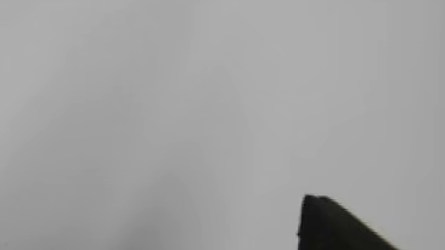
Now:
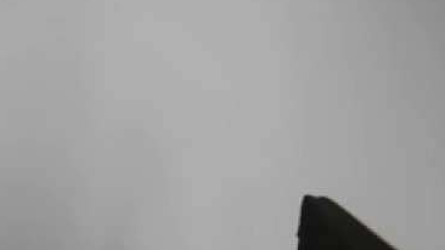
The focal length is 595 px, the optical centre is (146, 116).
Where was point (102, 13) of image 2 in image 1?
out of view
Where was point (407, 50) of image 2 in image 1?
out of view
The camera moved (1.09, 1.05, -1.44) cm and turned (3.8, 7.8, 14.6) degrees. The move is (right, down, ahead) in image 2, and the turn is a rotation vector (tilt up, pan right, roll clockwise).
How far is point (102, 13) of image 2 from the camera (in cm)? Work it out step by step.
Same point in image 1: out of view, so can't triangulate
Depth by eye ~ 47.4 cm
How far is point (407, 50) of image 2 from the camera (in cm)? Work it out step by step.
Same point in image 1: out of view, so can't triangulate
Depth by eye ~ 48.9 cm
